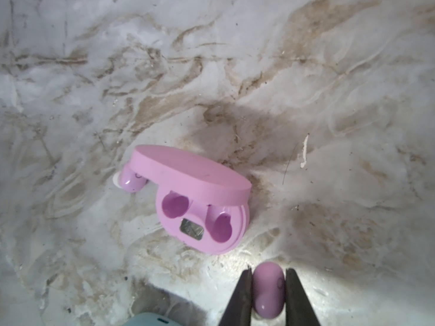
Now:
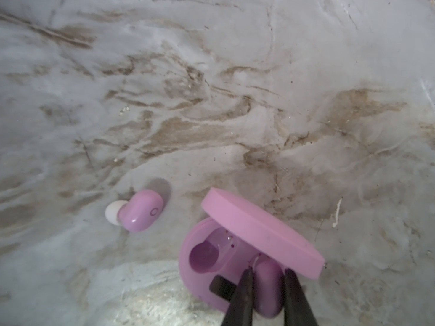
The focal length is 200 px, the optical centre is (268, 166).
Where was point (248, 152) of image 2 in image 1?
[206, 110]
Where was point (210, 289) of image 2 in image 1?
[181, 230]
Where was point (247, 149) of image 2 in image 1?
[205, 107]
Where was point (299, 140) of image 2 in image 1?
[253, 84]
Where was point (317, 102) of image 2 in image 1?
[267, 35]
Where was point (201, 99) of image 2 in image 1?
[162, 74]
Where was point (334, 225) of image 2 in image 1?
[302, 165]
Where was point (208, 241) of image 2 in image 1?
[174, 192]
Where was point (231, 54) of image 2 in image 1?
[178, 21]
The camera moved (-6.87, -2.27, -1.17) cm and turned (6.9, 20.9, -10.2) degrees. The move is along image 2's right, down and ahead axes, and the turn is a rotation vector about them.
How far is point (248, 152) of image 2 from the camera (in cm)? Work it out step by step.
Match in image 1: (206, 110)
Lens distortion: small
Without the rotation = (206, 110) rotated by (-6.9, -20.9, 10.2) degrees = (127, 108)
Parallax in x = 127 - 248 = -121 px
Pixels from centre = 127 - 268 = -141 px
Depth = (focal length * move right - pixels from centre * move ahead) / parallax = (200 * (-6.87) - (-141) * (-1.17)) / (-121) = (-1374 - 164.97) / (-121) = -1538.97 / (-121) = 12.7 cm
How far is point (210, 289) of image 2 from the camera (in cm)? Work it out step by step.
Match in image 1: (181, 230)
Lens distortion: small, but non-square pixels can throw off triangulation
Depth by eye ≈ 9.9 cm
